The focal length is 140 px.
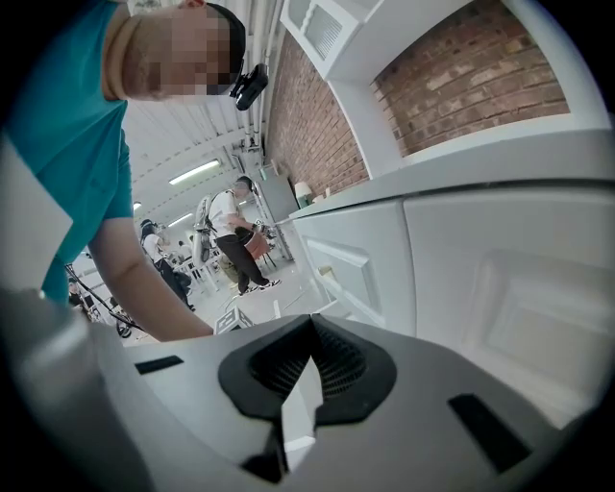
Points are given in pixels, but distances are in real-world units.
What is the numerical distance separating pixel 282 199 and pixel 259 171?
0.687m

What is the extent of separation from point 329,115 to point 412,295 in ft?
4.374

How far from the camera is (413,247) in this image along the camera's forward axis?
0.091 metres

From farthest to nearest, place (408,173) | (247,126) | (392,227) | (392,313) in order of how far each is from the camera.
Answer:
(247,126) > (392,313) > (392,227) > (408,173)

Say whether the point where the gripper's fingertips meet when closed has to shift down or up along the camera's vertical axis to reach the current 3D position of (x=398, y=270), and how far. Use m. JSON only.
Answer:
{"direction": "up", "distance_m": 0.033}

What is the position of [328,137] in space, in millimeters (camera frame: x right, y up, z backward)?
(169, 930, -1060)

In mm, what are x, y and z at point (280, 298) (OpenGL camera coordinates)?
(-318, -578, -1586)

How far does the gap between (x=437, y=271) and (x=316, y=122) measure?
1515mm

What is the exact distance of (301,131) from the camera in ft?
4.516

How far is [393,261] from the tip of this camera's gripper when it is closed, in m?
0.093

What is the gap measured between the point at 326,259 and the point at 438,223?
0.236m

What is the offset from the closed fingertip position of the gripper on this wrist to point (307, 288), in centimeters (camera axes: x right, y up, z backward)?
(0.5, -40.1, -145.6)

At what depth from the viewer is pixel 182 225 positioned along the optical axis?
3.525 metres

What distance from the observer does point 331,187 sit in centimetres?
141.7

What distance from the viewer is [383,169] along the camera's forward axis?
52.0cm

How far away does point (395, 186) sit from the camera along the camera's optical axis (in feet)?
0.268

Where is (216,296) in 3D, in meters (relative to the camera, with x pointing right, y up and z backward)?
(-1.632, -0.875, -2.283)

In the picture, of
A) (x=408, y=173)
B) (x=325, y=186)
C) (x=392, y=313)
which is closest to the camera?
(x=408, y=173)

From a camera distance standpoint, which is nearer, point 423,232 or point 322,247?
point 423,232

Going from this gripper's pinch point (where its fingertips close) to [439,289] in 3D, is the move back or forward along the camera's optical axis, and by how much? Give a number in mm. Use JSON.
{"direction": "back", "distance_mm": 25}

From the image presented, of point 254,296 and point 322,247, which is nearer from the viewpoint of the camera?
point 322,247

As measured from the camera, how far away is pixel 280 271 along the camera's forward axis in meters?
2.402

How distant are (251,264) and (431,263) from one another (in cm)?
196.3

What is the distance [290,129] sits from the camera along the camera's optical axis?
1.561 meters

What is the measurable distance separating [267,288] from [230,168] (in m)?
3.705

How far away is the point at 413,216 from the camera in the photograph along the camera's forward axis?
0.081 m

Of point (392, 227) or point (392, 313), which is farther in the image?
point (392, 313)
